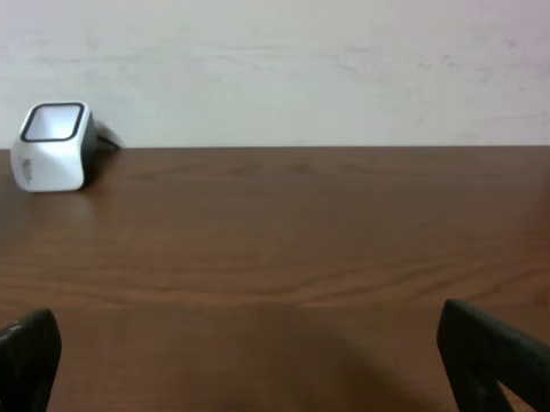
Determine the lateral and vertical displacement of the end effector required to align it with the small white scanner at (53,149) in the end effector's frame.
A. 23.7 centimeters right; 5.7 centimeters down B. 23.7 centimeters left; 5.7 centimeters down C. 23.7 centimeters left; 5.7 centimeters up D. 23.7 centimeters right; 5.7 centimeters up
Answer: B.
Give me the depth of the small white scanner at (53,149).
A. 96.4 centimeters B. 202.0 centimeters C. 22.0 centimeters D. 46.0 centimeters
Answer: D.
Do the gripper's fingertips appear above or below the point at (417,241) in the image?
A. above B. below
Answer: B.
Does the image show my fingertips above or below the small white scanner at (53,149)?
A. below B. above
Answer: A.
